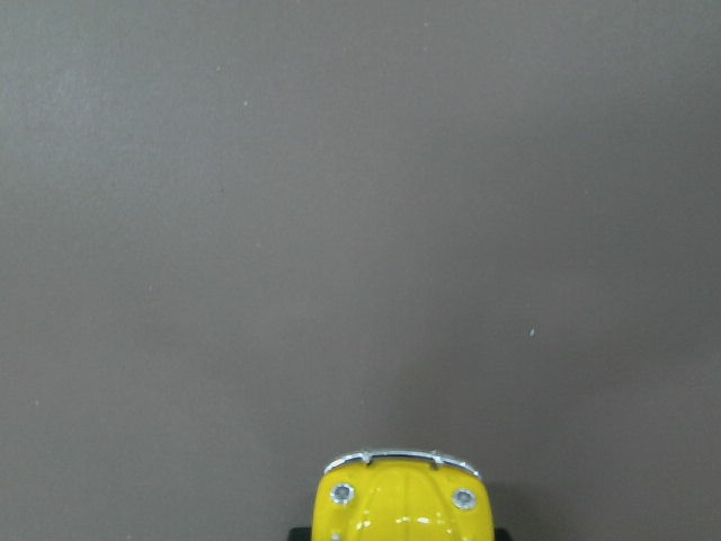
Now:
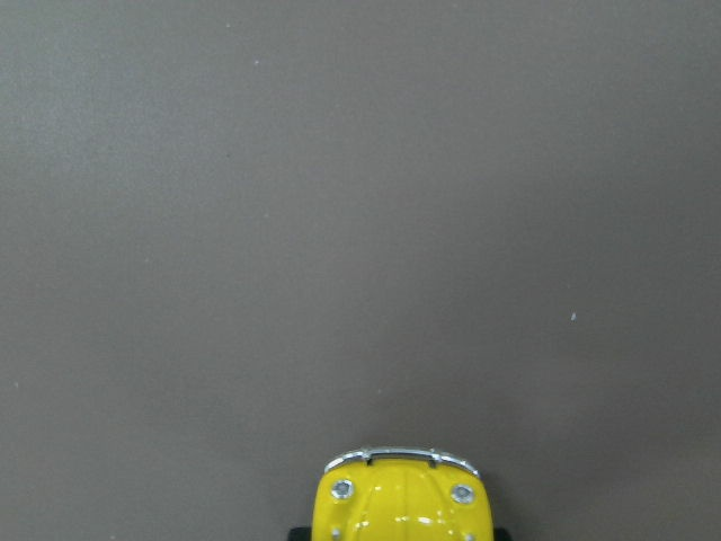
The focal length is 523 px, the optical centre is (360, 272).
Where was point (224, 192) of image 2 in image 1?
[220, 239]
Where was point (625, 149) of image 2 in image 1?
[577, 191]
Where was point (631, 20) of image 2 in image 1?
[580, 73]
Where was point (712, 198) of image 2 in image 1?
[655, 233]
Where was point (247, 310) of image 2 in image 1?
[244, 346]
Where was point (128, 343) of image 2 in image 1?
[139, 378]
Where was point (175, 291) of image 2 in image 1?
[179, 330]
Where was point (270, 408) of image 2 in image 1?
[268, 433]
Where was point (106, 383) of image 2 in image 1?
[121, 415]
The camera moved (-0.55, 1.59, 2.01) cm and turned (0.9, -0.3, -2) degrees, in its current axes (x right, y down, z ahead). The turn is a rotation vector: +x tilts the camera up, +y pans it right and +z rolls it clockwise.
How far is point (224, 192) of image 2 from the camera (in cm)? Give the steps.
Same point in image 1: (220, 239)
Lens distortion: small
With the camera's turn undone = (220, 239) rotated by (-0.9, 0.3, 2) degrees = (224, 242)
Shift in y = 242 - 192 = 50 px
Pixels from centre = 242 - 272 = -30 px
Depth = (focal length * move down - pixels from centre * move ahead) / shift = (523 * 1.59 - (-30) * 2.01) / 50 = (831.57 - (-60.3)) / 50 = 891.87 / 50 = 17.8 cm
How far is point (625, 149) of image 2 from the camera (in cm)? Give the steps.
Same point in image 1: (577, 191)
Lens distortion: small
With the camera's turn undone = (577, 191) rotated by (-0.9, 0.3, 2) degrees = (582, 207)
Shift in y = 207 - 149 = 58 px
Pixels from centre = 207 - 272 = -65 px
Depth = (focal length * move down - pixels from centre * move ahead) / shift = (523 * 1.59 - (-65) * 2.01) / 58 = (831.57 - (-130.65)) / 58 = 962.22 / 58 = 16.6 cm
